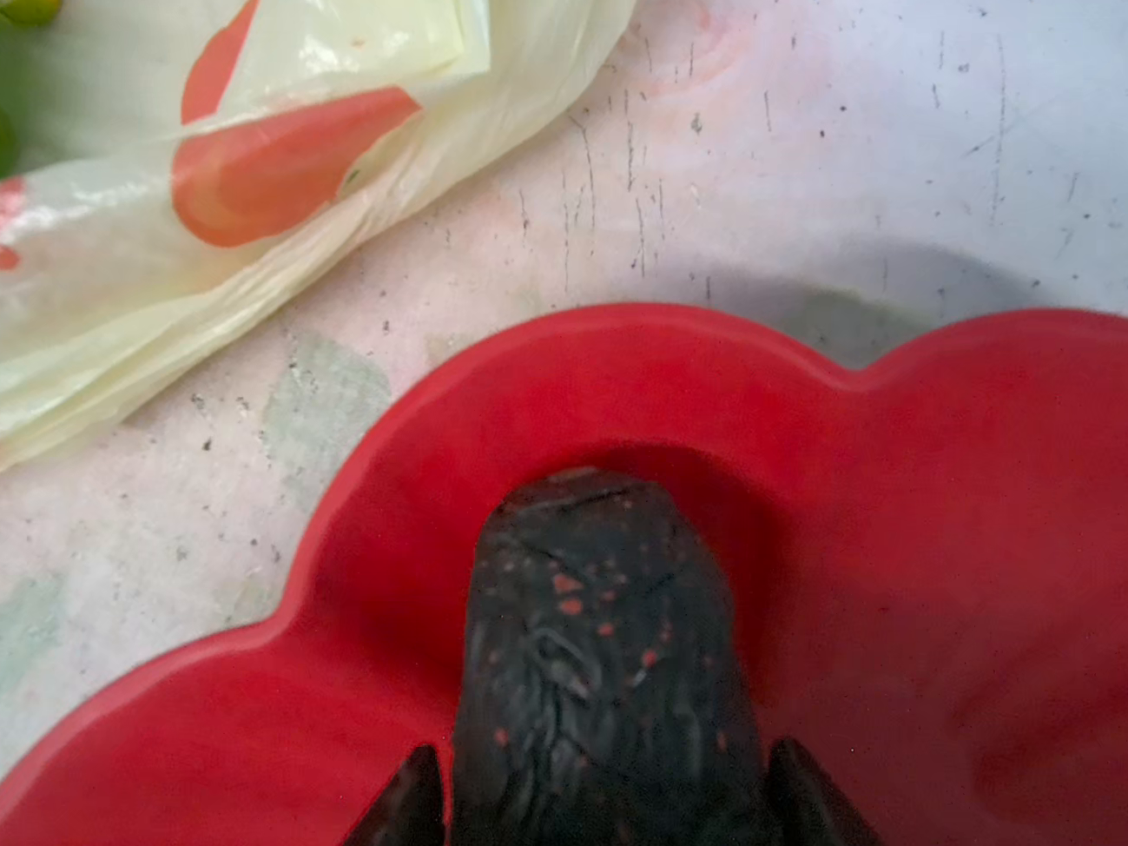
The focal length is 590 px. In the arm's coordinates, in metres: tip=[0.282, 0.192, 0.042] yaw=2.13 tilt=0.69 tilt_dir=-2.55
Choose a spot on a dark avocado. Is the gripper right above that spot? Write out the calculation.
Dark avocado: pixel (596, 659)
Spot straight below the gripper: (592, 765)
Error right in the picture ≈ 0.000 m
Error up in the picture ≈ 0.019 m
Picture right, in the arm's axes = (cos(yaw), sin(yaw)) = (cos(2.13), sin(2.13)) = (-0.531, 0.848)
Picture up, in the arm's axes = (-sin(yaw), cos(yaw)) = (-0.848, -0.531)
Move = error right × picture right + error up × picture up = 0.000 × (-0.531, 0.848) + 0.019 × (-0.848, -0.531) = (-0.016, -0.010) m
Goal = tip + move = (0.282, 0.192) + (-0.016, -0.010) = (0.266, 0.182) m
Distance to move = √((-0.016)² + (-0.010)²) = 0.019 m
Lined up (within 0.02 m)? 0.019 < 0.02, so yes
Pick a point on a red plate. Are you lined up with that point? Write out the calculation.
Red plate: pixel (649, 323)
Spot straight below the gripper: (592, 765)
Error right in the picture ≈ 0.008 m
Error up in the picture ≈ 0.061 m
Picture right, in the arm's axes = (cos(yaw), sin(yaw)) = (cos(2.13), sin(2.13)) = (-0.531, 0.848)
Picture up, in the arm's axes = (-sin(yaw), cos(yaw)) = (-0.848, -0.531)
Move = error right × picture right + error up × picture up = 0.008 × (-0.531, 0.848) + 0.061 × (-0.848, -0.531) = (-0.056, -0.026) m
Goal = tip + move = (0.282, 0.192) + (-0.056, -0.026) = (0.226, 0.166) m
Distance to move = √((-0.056)² + (-0.026)²) = 0.062 m
Lined up (within 0.02 m)? 0.062 ≥ 0.02, so no
